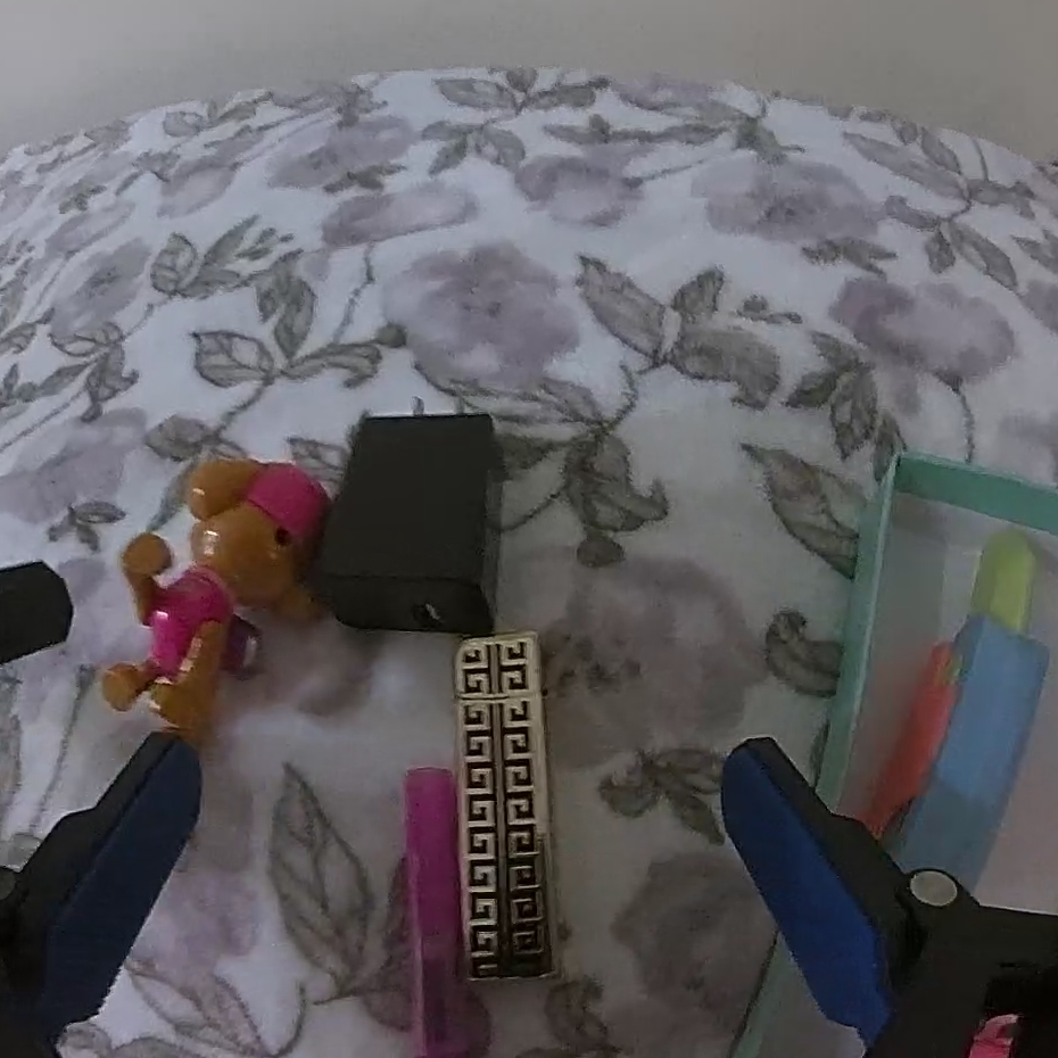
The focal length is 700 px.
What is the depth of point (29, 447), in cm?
25.9
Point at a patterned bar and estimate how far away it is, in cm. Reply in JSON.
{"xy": [506, 806], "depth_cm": 14.3}
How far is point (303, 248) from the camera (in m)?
0.27
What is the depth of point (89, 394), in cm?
26.4
